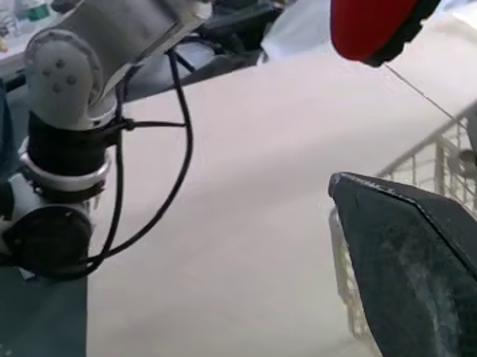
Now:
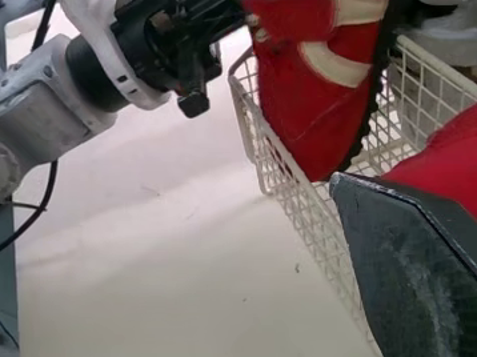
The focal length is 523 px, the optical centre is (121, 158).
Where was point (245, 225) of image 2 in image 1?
out of view
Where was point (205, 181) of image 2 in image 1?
[290, 309]
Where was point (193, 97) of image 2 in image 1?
moved
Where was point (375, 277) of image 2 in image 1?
on the gripper
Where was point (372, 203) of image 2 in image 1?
on the gripper
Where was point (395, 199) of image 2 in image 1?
on the gripper
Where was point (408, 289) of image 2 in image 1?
on the gripper
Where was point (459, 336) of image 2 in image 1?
on the gripper
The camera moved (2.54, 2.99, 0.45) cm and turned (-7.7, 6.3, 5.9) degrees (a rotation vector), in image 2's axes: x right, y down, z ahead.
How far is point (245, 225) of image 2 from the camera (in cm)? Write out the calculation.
Match in image 1: out of view, so can't triangulate
Depth by eye ≈ 36.0 cm
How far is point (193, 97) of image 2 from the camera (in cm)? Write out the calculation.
Match in image 1: it moved, so can't triangulate
Depth by eye ≈ 27.0 cm
